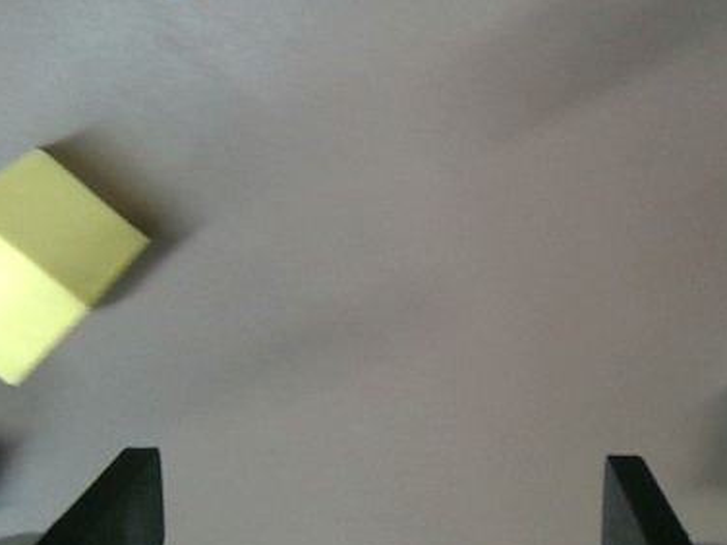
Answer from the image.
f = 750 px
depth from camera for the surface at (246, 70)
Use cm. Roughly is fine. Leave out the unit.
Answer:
31
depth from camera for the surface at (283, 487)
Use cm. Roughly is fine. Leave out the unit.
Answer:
43
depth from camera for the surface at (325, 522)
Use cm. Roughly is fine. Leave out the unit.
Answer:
44
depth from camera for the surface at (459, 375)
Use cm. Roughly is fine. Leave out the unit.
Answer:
37
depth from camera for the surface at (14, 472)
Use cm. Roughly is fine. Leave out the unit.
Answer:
45
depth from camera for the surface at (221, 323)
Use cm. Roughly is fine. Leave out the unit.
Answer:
38
